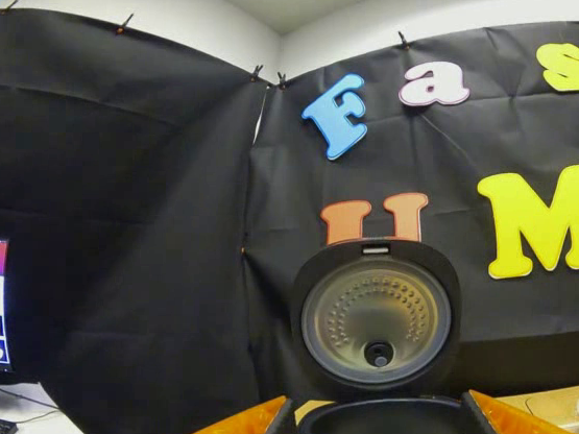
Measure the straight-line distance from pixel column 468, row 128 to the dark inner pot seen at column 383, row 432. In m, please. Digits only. 0.836
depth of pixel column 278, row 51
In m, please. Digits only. 1.876
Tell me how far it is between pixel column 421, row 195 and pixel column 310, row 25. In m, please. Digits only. 1.670
